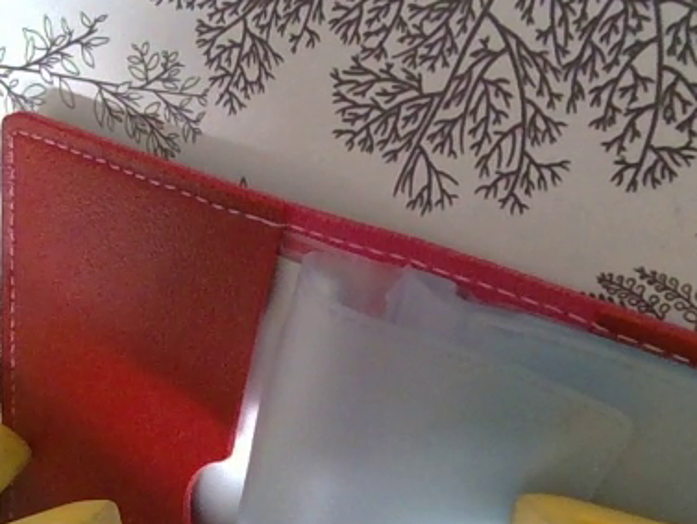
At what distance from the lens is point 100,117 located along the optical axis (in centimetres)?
11.9

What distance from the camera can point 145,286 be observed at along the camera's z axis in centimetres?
11.4

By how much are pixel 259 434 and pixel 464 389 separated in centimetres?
3.3

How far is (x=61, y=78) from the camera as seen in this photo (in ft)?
0.40

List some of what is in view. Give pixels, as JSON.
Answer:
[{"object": "clear inner sleeve", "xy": [413, 480]}]

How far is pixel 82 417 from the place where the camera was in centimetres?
13.0

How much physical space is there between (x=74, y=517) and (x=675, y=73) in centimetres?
8.4

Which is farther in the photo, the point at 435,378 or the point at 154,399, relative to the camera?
the point at 154,399

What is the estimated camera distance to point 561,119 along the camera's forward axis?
8.6 cm

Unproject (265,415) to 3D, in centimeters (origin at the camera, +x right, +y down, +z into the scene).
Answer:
(-1.2, 2.3, 10.7)

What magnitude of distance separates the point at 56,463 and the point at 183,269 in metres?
0.06

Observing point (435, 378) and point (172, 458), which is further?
point (172, 458)

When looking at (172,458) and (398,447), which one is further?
(172,458)

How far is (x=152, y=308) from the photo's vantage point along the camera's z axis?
0.376 ft

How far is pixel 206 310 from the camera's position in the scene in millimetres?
109

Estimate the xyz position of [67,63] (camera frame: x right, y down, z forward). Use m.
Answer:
(-0.048, -0.034, 0.120)

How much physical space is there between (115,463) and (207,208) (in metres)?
0.06

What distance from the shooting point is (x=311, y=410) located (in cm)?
10.0
